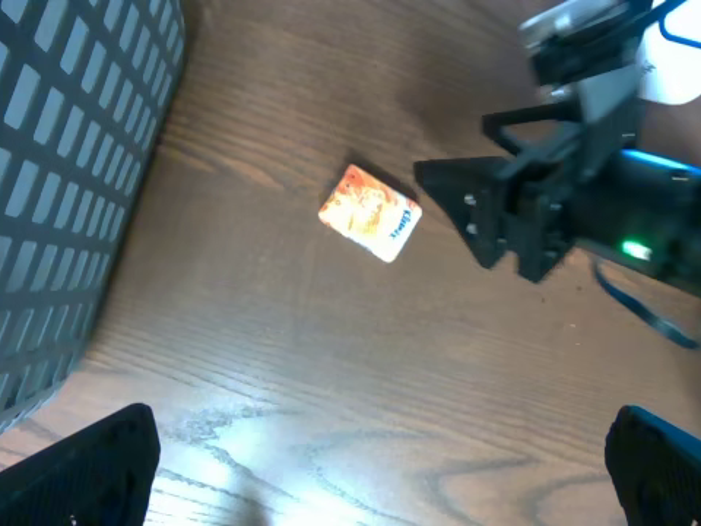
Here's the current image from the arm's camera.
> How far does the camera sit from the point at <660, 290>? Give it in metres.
It's roughly 0.446 meters from the lens.
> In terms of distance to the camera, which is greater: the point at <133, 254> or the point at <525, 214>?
It would be the point at <133, 254>.
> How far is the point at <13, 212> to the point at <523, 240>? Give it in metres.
Best guess: 0.246 meters.
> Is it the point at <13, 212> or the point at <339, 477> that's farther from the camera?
the point at <339, 477>
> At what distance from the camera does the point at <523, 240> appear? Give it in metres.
Approximately 0.246 meters.
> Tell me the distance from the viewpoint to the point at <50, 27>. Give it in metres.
0.212 meters from the camera.
